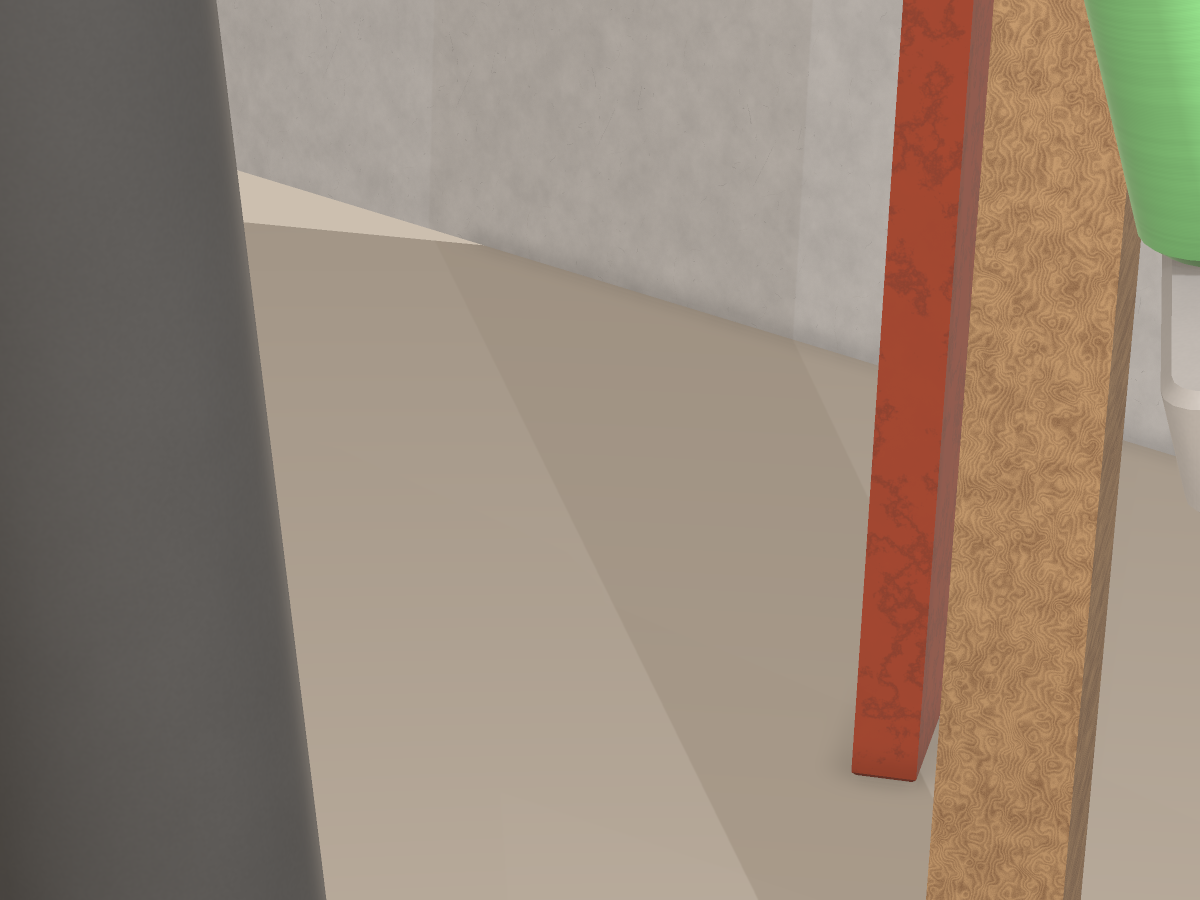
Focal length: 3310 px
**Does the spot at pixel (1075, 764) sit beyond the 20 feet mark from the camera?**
no

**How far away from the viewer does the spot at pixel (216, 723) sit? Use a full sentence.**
The spot at pixel (216, 723) has a depth from the camera of 1.5 feet.

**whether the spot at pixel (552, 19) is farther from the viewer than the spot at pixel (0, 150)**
yes

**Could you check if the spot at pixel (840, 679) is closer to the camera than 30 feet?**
yes

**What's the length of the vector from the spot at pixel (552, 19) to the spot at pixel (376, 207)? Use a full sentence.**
Measured point to point, the spot at pixel (552, 19) and the spot at pixel (376, 207) are 1.8 feet apart.

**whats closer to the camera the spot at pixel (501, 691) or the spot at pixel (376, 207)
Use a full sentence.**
Checking the spot at pixel (501, 691) against the spot at pixel (376, 207), the one with less depth is the spot at pixel (501, 691).

